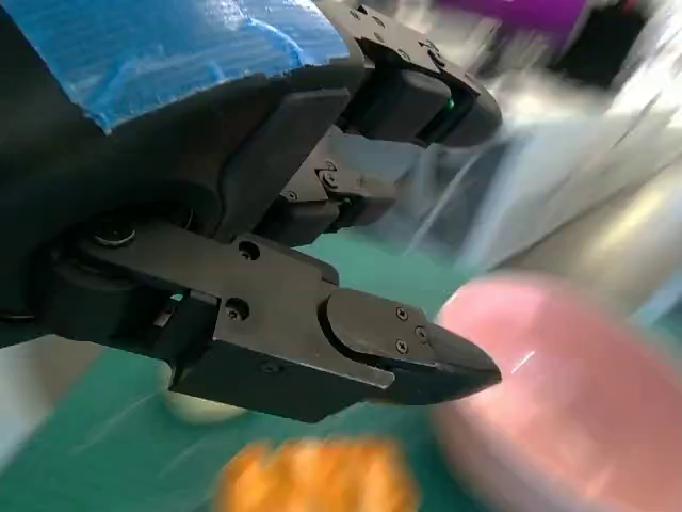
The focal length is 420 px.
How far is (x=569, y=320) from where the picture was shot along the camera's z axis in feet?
1.134

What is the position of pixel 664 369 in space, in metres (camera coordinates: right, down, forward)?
(0.232, 0.079, 0.296)

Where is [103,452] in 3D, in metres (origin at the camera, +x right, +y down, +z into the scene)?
(-0.148, 0.122, 0.259)

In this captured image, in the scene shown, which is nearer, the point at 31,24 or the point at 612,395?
the point at 31,24

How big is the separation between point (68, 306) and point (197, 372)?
2.2cm

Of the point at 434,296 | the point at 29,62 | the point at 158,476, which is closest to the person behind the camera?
the point at 29,62

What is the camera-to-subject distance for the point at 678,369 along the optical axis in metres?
0.292

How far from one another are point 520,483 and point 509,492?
12 millimetres

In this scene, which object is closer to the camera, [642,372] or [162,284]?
[162,284]

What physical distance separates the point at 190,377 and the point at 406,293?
0.381 metres

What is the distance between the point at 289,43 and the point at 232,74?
12mm

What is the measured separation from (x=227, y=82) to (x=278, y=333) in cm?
3.9

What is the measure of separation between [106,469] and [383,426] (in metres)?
0.183

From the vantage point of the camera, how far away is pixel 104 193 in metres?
0.056

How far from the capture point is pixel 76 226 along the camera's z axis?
0.058 m

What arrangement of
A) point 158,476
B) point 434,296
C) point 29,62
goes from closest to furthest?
1. point 29,62
2. point 158,476
3. point 434,296

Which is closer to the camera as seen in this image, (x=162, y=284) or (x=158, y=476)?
(x=162, y=284)

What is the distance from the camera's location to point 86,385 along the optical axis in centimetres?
29.2

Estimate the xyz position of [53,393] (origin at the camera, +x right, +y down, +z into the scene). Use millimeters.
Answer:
(-195, 92, 283)

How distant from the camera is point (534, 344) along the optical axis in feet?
1.166

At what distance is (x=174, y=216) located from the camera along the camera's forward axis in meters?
0.068

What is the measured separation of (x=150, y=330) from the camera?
7.2cm

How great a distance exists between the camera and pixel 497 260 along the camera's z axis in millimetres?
1435
